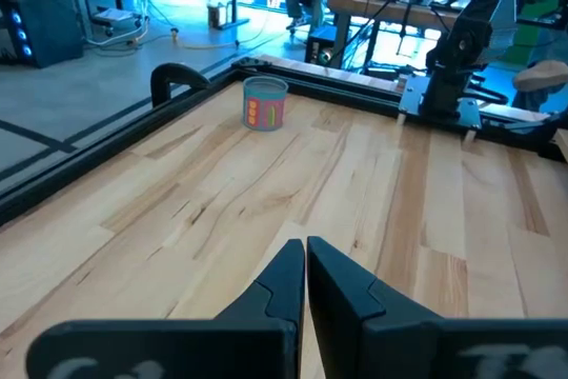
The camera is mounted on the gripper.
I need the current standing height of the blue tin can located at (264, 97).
0.054 metres.
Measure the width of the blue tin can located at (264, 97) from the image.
0.055 metres.
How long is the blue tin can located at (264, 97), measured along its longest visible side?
0.080 metres.
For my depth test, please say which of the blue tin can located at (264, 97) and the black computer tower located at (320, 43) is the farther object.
The black computer tower.
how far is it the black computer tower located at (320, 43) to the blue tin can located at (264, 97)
2.271 metres.
